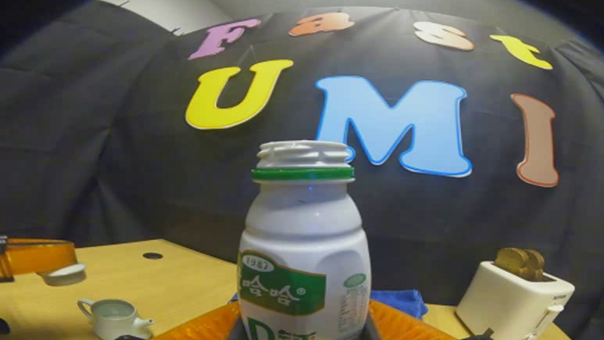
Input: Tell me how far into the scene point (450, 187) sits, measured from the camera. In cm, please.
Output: Roughly 43.8 centimeters.
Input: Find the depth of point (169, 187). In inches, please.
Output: It's about 25.3 inches away.
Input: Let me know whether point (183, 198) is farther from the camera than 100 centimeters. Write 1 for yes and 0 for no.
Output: 0
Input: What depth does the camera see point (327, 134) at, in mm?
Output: Depth: 537 millimeters.
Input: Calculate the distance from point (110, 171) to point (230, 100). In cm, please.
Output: Looks like 48.9 centimeters.
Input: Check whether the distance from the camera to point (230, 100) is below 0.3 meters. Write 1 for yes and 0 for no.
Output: 0
